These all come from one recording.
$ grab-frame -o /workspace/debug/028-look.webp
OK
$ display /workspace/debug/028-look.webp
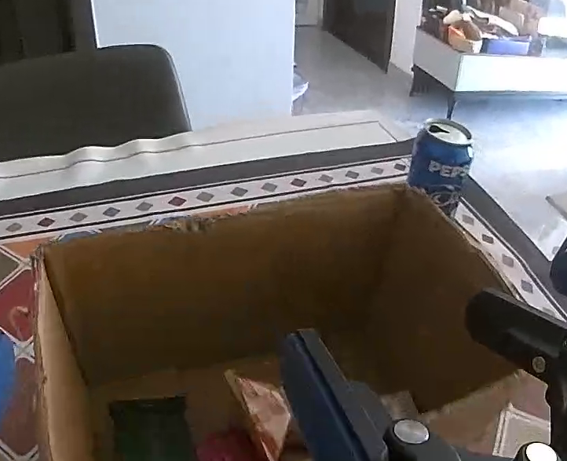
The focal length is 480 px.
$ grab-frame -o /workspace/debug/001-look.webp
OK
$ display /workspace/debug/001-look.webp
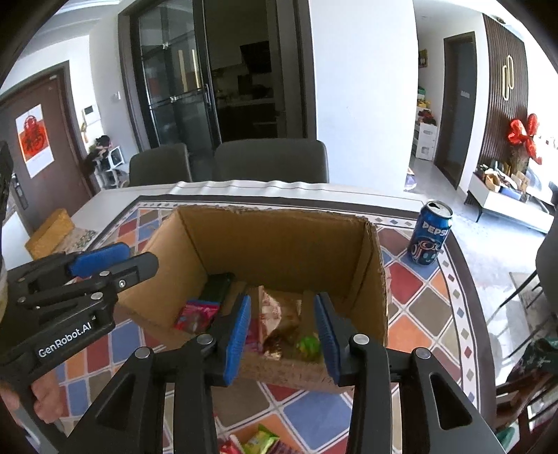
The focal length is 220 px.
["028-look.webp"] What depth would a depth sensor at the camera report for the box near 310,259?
about 0.314 m
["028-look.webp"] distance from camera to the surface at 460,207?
about 0.562 m
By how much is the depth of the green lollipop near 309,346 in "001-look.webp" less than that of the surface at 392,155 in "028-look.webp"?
0.408 m
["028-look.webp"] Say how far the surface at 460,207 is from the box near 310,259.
about 0.322 m
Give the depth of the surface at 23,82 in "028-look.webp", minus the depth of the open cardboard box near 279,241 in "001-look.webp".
0.312 m
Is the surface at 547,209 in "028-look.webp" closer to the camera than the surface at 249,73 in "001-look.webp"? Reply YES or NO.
YES
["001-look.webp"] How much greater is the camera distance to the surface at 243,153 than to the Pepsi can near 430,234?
about 0.344 m
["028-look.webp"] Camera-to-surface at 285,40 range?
about 1.430 m
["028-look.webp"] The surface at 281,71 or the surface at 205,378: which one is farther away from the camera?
the surface at 281,71
